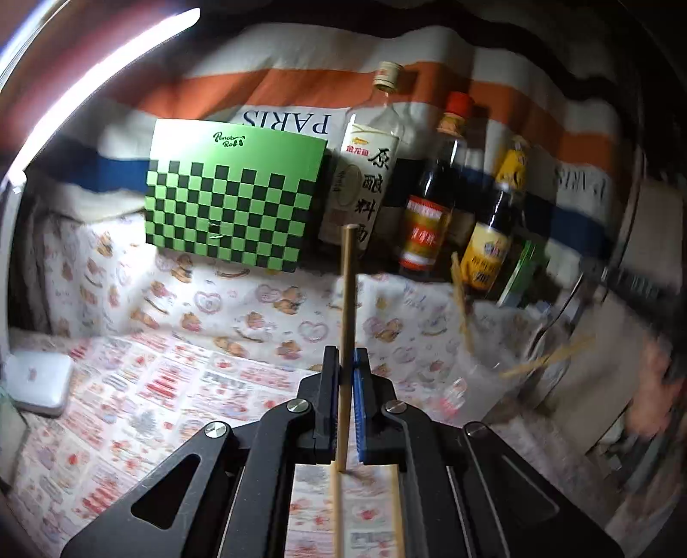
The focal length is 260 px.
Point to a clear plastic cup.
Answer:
(481, 386)

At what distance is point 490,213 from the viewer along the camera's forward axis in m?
0.304

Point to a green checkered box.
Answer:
[232, 198]

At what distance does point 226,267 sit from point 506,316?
1.270 feet

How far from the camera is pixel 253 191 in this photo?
217mm

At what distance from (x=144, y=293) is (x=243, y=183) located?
201mm

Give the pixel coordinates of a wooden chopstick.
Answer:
(347, 301)

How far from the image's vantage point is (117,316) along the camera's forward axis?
269 millimetres

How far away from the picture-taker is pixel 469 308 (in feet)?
1.073

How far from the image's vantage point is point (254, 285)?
284 mm

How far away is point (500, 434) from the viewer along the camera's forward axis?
294mm

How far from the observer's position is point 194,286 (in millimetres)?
275

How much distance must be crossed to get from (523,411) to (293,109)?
1.951ft

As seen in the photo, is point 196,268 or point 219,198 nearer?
point 219,198

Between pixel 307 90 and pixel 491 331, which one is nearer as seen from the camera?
pixel 307 90

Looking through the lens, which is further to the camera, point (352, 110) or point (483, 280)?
point (483, 280)

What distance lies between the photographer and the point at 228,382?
0.918ft

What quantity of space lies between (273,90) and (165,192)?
19.1cm

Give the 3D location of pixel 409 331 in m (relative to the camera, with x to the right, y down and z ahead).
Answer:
(0.089, 0.059, 0.335)

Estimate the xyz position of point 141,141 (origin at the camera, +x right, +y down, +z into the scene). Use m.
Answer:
(-0.251, -0.182, 0.221)
